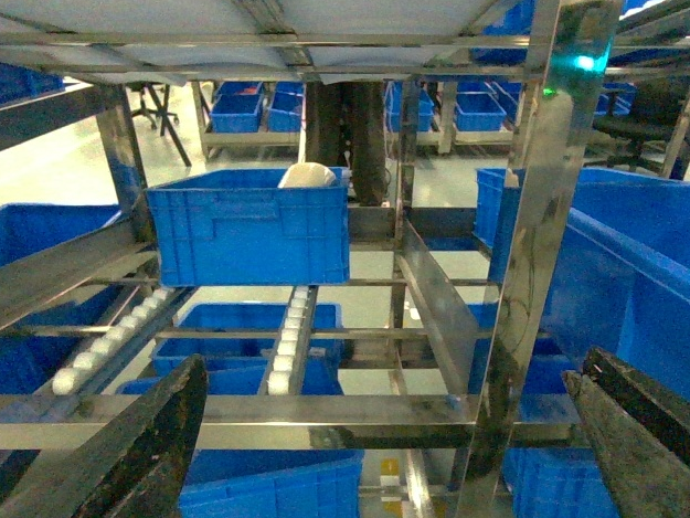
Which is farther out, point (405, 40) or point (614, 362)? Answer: Point (405, 40)
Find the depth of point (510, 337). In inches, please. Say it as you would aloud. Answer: Fifteen inches
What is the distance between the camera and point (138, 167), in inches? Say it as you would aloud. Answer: Forty inches
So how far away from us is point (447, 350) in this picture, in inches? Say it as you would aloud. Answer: Twenty-four inches
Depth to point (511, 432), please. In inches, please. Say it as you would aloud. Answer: Seventeen inches
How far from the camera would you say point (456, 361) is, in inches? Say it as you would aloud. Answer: Twenty-two inches
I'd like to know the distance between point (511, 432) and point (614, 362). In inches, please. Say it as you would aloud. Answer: Fifteen inches
